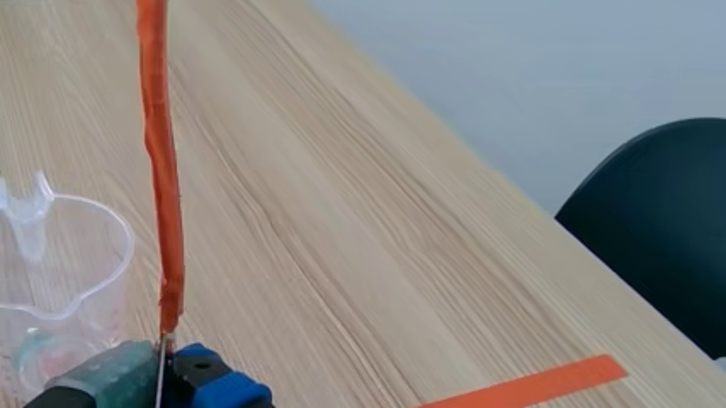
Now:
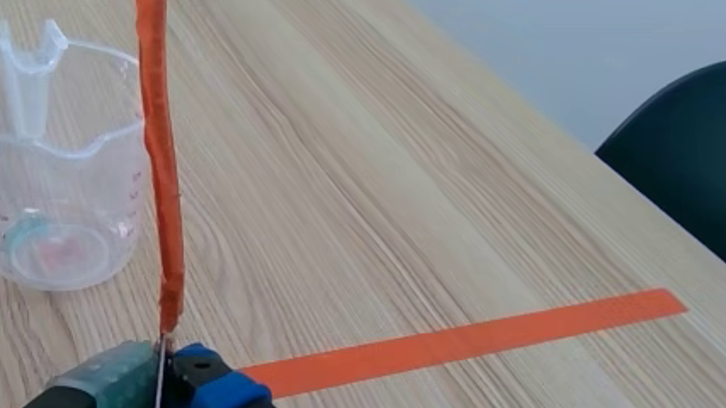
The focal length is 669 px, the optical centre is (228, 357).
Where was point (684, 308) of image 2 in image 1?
[624, 373]
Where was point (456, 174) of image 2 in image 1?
[418, 253]
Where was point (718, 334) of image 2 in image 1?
[655, 397]
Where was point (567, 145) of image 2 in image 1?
[528, 212]
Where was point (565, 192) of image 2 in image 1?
[520, 262]
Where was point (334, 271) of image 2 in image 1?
[299, 363]
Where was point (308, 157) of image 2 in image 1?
[281, 249]
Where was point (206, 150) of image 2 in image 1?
[189, 251]
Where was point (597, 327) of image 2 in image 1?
[539, 399]
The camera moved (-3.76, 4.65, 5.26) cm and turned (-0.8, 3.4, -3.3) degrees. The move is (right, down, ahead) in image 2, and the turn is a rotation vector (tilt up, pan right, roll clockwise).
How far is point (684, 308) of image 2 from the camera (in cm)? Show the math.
Same point in image 1: (624, 373)
Lens distortion: too large to triangulate
Estimated depth ≈ 37.9 cm
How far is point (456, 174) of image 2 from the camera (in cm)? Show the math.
Same point in image 1: (418, 253)
Lens distortion: small
Corrected for the turn = (418, 253) rotated by (0.8, -3.4, 3.3) degrees = (382, 255)
Shift in y = 255 − 174 = 81 px
Pixels from centre = 255 − 357 = -102 px
Depth = (focal length × move down − pixels from centre × move ahead) / shift = (669 × 4.65 − (-102) × 5.26) / 81 = (3110.85 − (-536.52)) / 81 = 3647.37 / 81 = 45.0 cm
